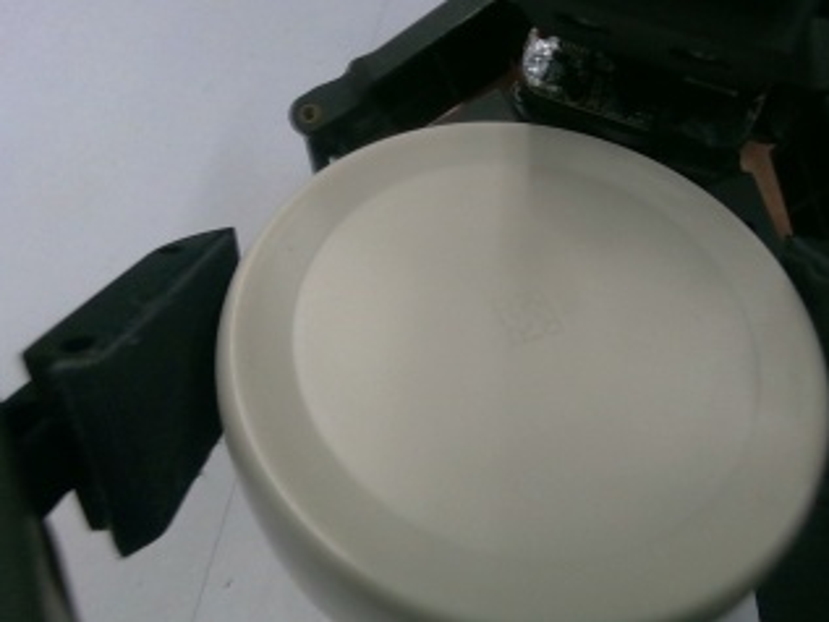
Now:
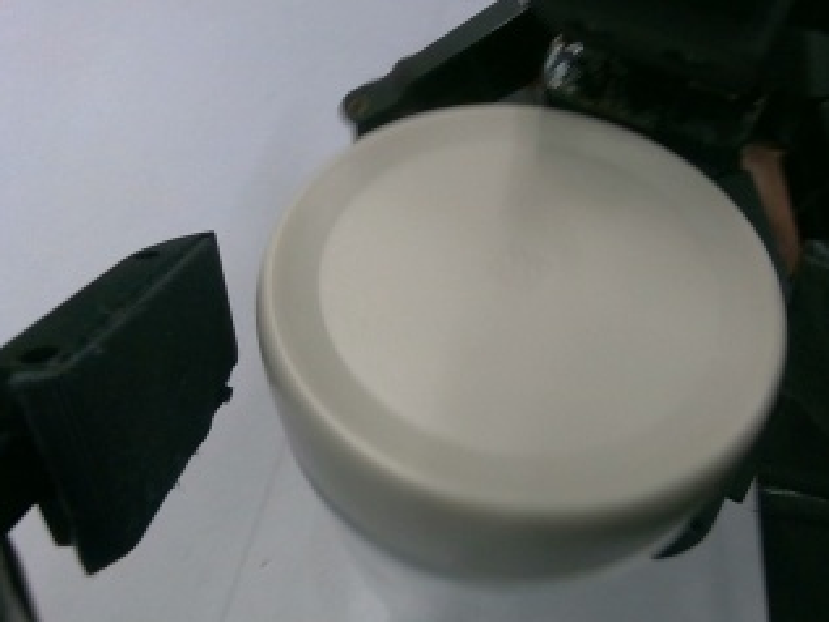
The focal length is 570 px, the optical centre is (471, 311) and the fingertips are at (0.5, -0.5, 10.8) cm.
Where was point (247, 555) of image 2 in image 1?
[209, 575]
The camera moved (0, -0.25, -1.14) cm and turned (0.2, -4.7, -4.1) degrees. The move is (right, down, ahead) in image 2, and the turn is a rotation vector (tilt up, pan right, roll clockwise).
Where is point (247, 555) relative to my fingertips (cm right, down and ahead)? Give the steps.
Same point in image 1: (209, 575)
Lens distortion: small, but there's too little parallax to triangulate reliably
Estimated depth ~ 21.7 cm
Right of the camera = (x - centre x) * depth / focal length = (247 - 471) * 21.7 / 570 = -8.5 cm
Down from the camera = (y - centre y) * depth / focal length = (555 - 311) * 21.7 / 570 = 9.3 cm
From the fingertips = (right, down, depth) - fingertips = (-8.5, 9.3, 21.7) - (0.5, -0.5, 10.8) = (-9.0, 9.8, 10.9) cm
Would the fingertips close on that exact spot? no
